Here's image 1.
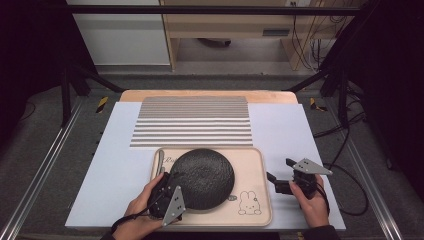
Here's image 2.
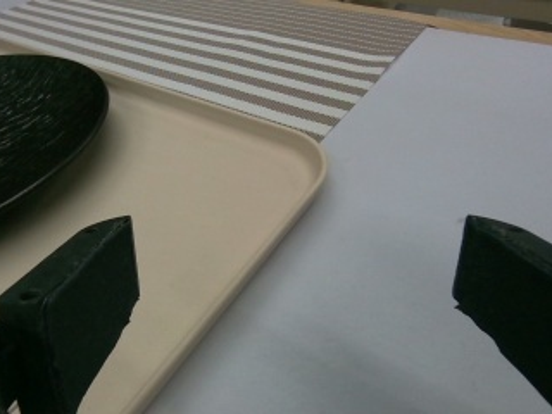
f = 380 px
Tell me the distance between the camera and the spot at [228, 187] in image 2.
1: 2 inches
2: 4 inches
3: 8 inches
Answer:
3
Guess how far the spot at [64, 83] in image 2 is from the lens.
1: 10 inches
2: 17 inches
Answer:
1
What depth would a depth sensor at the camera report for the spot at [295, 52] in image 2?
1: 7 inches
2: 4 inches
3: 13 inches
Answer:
3
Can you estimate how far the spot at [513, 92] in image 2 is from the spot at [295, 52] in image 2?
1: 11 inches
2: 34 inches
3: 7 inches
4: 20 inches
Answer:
3
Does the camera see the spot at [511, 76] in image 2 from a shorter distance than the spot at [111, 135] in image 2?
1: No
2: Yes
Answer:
1
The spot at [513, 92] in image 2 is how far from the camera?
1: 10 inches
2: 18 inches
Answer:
1
